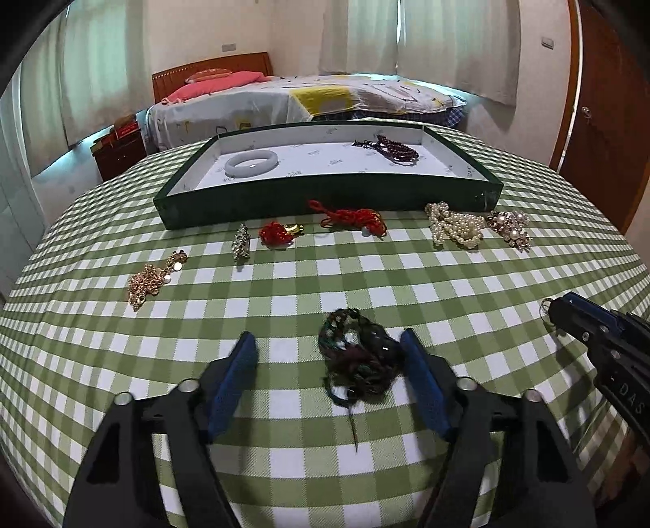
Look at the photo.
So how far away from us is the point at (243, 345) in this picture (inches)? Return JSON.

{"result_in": 4.0}

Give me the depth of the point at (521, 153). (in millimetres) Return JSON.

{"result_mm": 1168}

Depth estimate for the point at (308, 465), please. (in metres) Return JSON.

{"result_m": 0.081}

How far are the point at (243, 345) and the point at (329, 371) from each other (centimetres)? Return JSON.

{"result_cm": 4.3}

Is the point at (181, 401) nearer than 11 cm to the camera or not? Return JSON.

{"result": true}

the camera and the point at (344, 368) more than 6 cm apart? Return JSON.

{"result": true}

